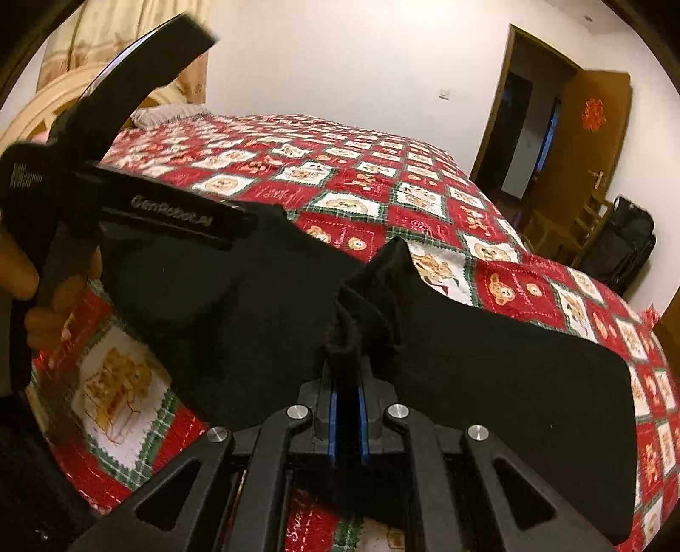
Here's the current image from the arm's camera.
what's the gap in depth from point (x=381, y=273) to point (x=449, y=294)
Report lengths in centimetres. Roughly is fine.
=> 6cm
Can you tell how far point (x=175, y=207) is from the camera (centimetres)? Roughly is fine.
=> 9cm
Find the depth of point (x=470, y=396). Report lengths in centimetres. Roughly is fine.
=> 12cm
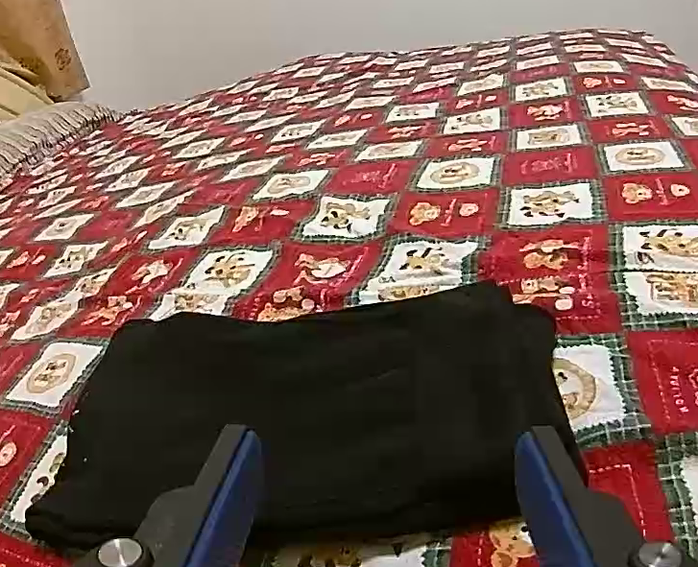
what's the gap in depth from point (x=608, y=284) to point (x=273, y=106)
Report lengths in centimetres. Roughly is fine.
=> 82cm
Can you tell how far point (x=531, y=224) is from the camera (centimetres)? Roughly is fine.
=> 47cm
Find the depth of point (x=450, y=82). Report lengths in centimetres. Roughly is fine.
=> 99cm
